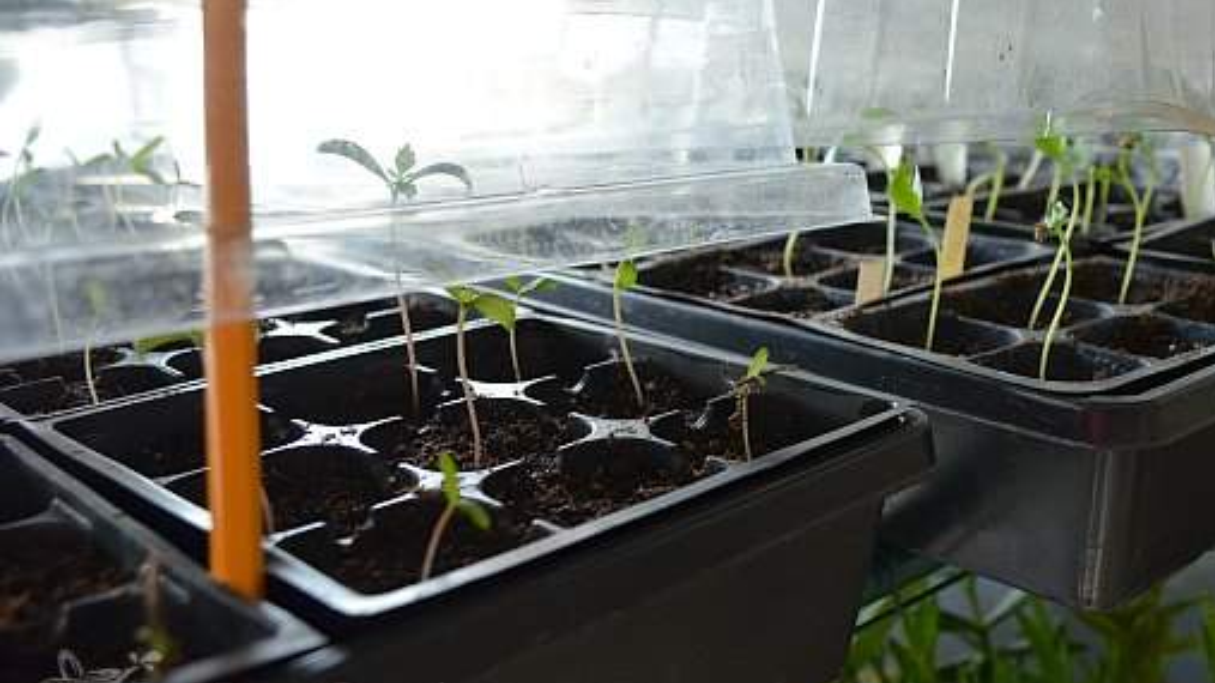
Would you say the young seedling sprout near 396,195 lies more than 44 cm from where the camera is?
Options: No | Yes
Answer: Yes
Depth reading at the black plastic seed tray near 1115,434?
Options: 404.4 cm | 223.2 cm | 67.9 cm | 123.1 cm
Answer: 67.9 cm
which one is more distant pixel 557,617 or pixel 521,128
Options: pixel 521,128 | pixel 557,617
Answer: pixel 521,128
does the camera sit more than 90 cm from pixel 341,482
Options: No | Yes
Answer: No
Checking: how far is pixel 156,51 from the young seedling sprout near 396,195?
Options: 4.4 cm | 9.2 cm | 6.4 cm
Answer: 9.2 cm
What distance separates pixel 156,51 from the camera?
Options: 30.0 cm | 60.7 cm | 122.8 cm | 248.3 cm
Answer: 60.7 cm
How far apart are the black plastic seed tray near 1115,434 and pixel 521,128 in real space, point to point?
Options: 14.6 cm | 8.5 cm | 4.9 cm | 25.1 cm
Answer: 25.1 cm
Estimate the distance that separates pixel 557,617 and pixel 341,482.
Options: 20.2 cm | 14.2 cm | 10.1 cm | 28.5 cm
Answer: 14.2 cm
